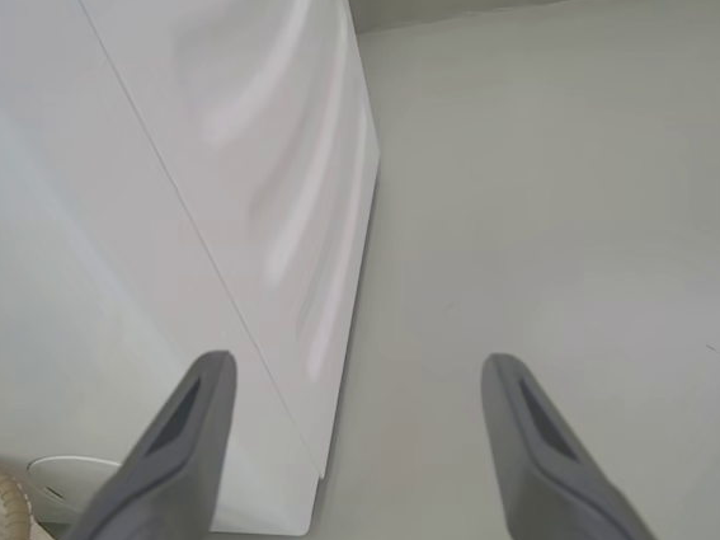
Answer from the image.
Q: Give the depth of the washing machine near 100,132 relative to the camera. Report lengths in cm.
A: 21.3 centimetres
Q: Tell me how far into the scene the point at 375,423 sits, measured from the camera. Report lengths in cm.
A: 47.7 centimetres
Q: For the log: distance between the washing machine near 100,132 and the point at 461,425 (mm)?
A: 340 millimetres
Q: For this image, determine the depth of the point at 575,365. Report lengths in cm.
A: 48.1 centimetres
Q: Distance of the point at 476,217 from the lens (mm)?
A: 625 millimetres
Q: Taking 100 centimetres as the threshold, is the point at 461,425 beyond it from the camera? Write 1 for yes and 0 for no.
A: 0
